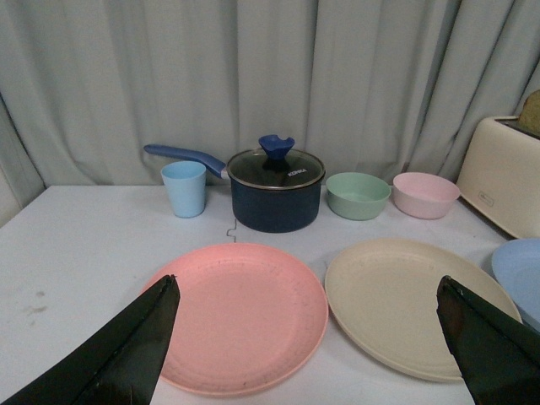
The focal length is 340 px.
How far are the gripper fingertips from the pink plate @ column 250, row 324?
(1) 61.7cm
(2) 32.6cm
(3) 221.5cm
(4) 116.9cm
2

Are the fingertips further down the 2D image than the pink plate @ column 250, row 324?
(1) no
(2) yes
1

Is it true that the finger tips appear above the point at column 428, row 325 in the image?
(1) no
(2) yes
2

